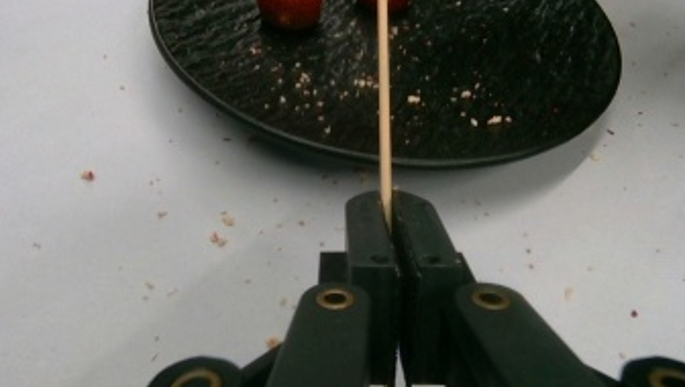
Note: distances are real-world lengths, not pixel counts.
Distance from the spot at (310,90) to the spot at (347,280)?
About 11.2 centimetres
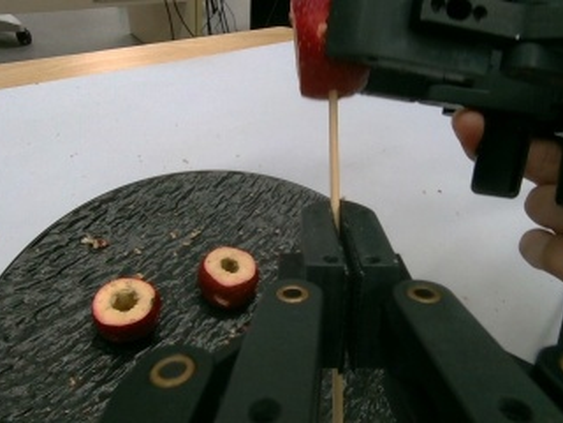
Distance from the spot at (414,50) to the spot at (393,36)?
About 0.6 centimetres
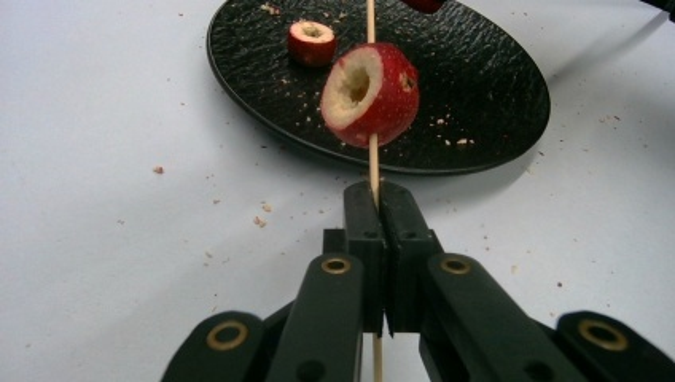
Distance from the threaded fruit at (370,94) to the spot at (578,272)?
About 14.2 centimetres
